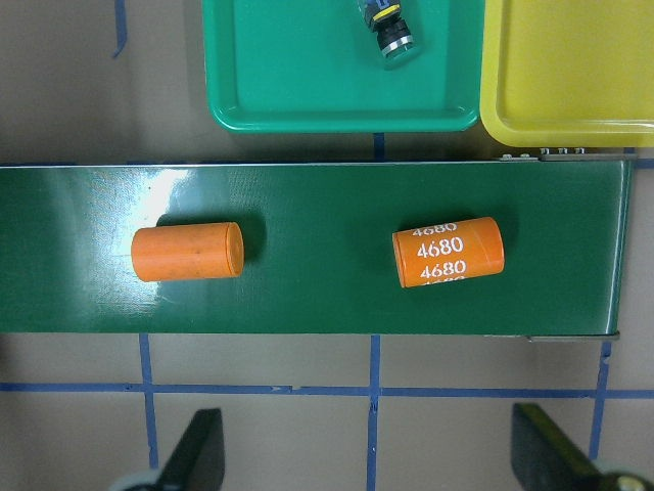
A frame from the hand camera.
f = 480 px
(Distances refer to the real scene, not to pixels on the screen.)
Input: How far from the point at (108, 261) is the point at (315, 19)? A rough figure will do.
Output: 11 inches
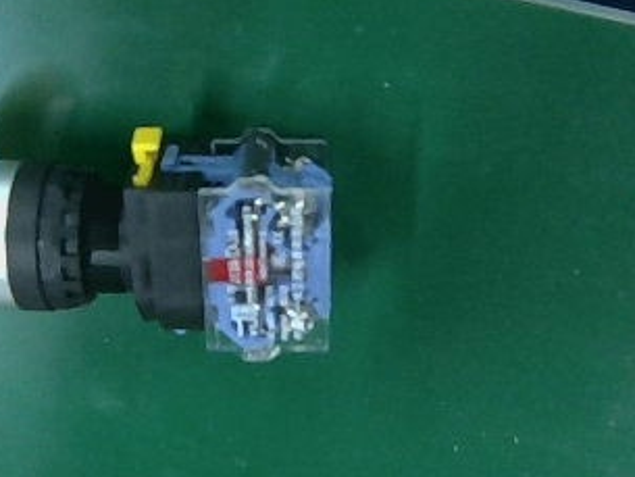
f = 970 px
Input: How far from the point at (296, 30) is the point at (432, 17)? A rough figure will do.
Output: 1 inch
